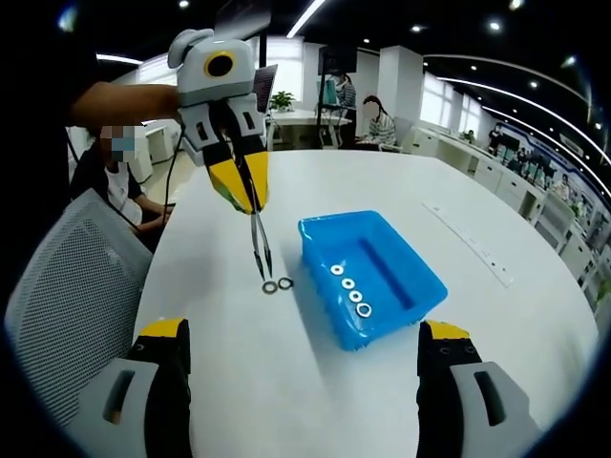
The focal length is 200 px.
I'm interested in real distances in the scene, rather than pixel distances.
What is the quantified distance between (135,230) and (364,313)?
2.608 ft

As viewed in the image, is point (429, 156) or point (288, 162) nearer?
point (288, 162)

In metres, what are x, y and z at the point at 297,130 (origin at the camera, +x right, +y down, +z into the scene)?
(-0.141, -1.510, 2.675)

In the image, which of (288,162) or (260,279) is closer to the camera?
(260,279)

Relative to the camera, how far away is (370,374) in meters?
0.15

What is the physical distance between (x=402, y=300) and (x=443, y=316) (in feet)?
0.21

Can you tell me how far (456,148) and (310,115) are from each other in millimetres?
2268

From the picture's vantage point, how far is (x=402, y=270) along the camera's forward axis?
238 millimetres

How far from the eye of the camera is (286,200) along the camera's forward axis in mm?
410

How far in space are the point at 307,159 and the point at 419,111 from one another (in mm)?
4433

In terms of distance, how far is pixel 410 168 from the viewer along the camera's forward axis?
68.1 cm

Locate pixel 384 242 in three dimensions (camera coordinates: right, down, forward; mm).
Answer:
(109, 13, 272)

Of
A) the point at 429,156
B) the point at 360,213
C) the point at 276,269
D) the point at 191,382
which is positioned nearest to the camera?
the point at 191,382

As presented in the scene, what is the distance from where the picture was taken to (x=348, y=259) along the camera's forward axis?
0.920 feet

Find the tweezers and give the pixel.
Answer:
[255,233]

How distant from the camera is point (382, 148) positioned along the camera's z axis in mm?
1918

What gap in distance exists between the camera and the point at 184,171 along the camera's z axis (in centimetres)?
250.2

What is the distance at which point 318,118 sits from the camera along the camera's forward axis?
1.70 metres
